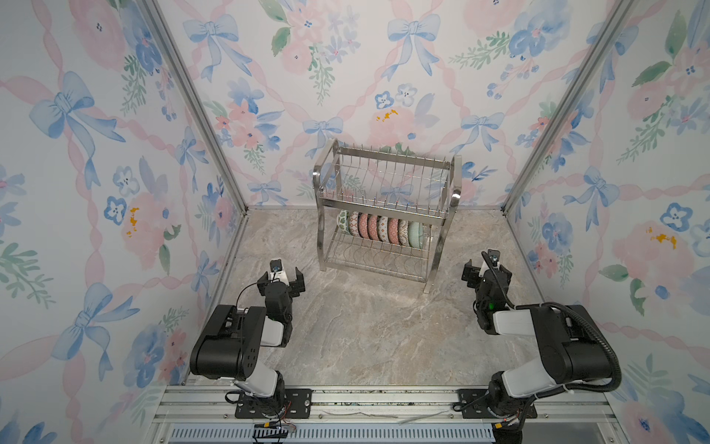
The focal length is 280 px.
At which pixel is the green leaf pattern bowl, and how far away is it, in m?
(342, 220), 1.026 m
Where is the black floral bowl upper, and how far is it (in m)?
(392, 227), 1.001 m
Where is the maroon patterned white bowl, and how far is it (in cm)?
(403, 224), 100.7 cm
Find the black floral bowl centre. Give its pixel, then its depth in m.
(362, 221), 1.021 m
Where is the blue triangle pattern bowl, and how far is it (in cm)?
(354, 226), 102.6 cm
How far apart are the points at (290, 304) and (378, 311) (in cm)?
29.7
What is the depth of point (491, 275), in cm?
69.2
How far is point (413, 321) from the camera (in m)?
0.907
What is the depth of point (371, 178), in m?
1.136
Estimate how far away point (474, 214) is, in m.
1.214
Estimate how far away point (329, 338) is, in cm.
87.1
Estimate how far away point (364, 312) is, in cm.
92.5
